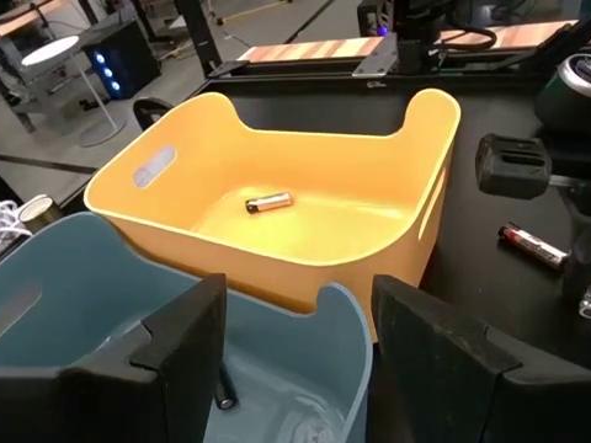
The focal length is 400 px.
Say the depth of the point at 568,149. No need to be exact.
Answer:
405mm
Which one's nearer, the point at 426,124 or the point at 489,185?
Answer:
the point at 489,185
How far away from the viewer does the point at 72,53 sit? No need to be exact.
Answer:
3123mm
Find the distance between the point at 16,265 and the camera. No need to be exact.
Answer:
278mm
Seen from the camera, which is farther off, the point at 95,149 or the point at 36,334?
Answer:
the point at 95,149
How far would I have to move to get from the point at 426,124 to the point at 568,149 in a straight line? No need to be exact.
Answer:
181mm
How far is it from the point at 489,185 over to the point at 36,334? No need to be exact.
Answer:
337mm
